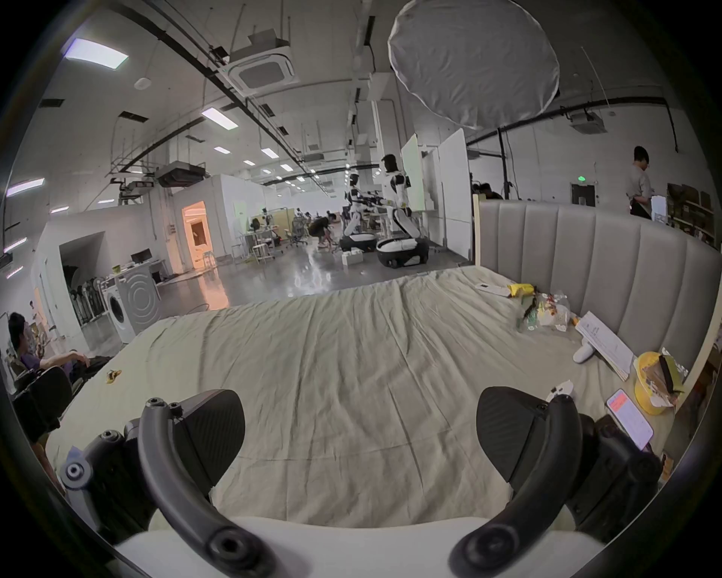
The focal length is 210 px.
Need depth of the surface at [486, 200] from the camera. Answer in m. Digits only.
0.88
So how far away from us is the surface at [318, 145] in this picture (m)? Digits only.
6.45
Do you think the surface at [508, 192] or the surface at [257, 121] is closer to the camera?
surface at [508, 192]
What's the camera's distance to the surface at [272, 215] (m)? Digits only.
6.29
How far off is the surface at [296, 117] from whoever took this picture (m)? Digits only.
5.31
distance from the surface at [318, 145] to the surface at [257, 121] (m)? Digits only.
3.05
